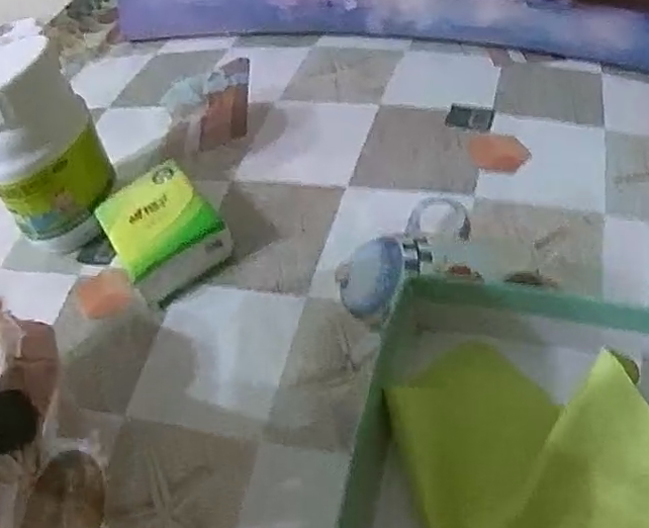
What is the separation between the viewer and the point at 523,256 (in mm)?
259

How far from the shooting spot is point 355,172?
30.9 cm

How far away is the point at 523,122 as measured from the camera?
1.044 ft

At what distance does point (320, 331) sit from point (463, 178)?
0.348ft

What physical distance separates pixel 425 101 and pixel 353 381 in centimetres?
17.8

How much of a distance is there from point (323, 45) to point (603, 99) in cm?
18.3

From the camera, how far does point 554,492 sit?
0.173 metres

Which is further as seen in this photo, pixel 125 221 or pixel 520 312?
pixel 125 221

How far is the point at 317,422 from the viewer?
22.5cm

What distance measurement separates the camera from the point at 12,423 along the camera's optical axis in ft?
0.604

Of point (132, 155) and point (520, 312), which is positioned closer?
point (520, 312)

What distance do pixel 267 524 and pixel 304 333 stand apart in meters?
0.079

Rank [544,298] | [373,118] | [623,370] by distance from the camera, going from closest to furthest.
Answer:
[623,370]
[544,298]
[373,118]

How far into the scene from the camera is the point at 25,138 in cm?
25.7

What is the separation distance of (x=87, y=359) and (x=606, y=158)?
0.877ft

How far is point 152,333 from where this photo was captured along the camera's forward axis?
0.266 meters

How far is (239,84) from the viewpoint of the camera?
38.2 cm

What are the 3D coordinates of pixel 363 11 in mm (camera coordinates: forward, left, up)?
(391, -17, 168)

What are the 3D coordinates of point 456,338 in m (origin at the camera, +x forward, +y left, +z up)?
(0.233, -0.051, -0.028)

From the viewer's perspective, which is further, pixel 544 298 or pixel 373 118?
pixel 373 118

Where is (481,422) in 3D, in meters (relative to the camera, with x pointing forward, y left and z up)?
(0.206, -0.054, -0.055)

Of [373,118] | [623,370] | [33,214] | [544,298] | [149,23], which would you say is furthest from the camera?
[149,23]

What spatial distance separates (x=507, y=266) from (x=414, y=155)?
0.279ft
